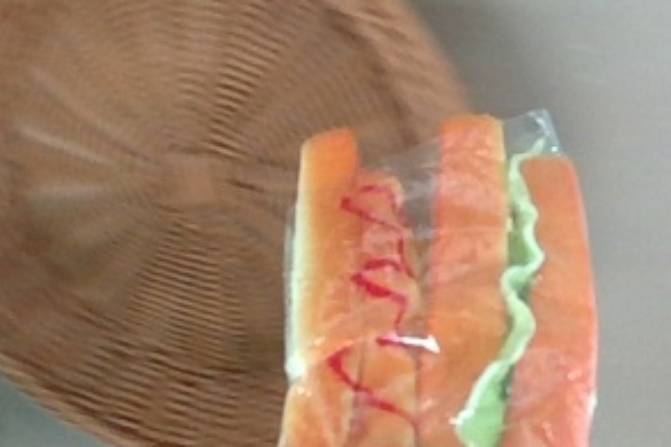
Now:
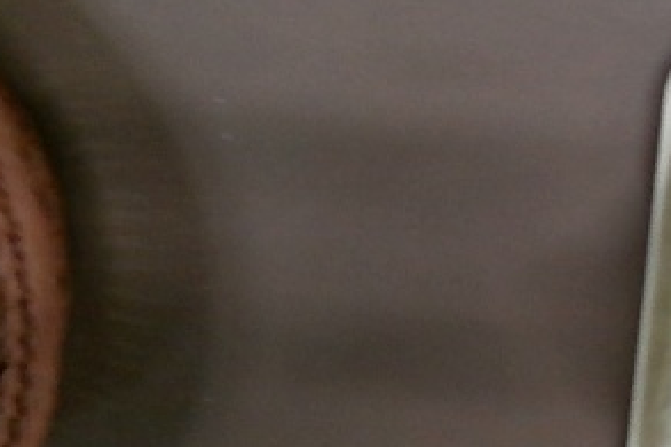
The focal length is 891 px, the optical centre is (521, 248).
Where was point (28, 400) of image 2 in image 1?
hidden
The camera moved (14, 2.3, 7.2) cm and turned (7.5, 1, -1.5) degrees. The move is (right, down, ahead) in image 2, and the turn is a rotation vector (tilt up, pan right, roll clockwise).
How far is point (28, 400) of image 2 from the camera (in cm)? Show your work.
In image 1: hidden, so can't triangulate
Estimated depth ≈ 32.4 cm
